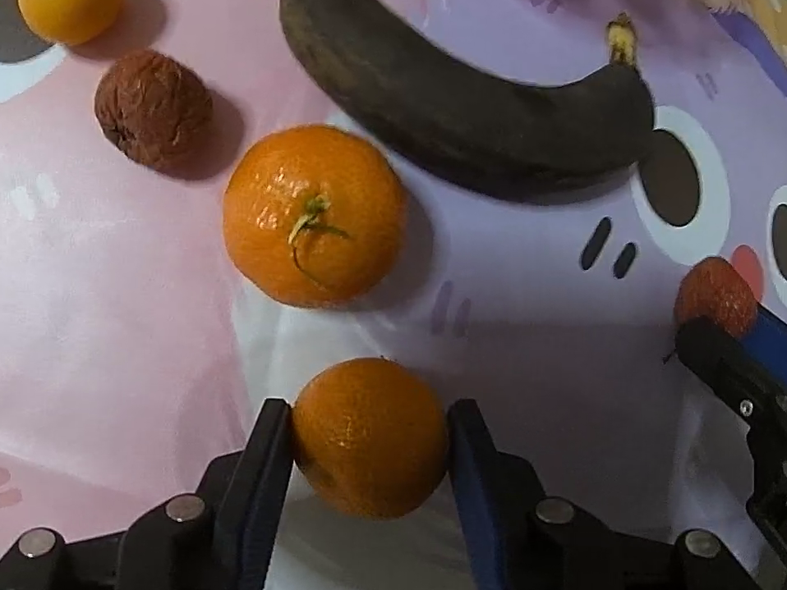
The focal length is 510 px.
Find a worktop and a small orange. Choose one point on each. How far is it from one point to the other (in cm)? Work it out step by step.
Worktop: pixel (37, 307), depth ≈ 12.5 cm
Small orange: pixel (370, 436), depth ≈ 10.8 cm
Gap across the image ≈ 9.9 cm
Depth gap = 12.5 - 10.8 = 1.7 cm
Total distance = sqrt(gap across the image^2 + depth gap^2) = sqrt(9.9^2 + 1.7^2) = 10.0 cm
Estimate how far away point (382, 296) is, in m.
0.146
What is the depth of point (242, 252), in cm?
11.3
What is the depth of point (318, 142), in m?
0.111
